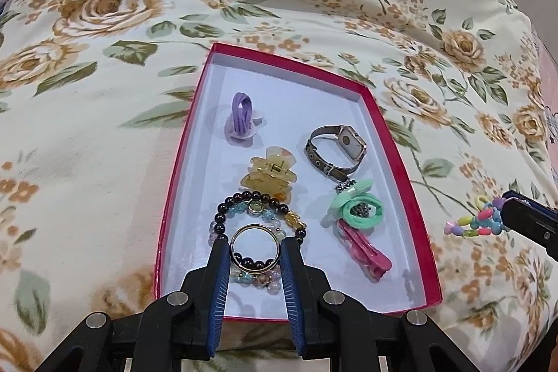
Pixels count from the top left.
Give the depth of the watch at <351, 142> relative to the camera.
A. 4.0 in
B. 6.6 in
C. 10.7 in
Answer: C
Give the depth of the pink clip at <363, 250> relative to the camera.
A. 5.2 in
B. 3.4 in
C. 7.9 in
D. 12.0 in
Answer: C
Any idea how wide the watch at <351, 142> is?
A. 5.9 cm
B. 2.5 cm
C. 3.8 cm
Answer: A
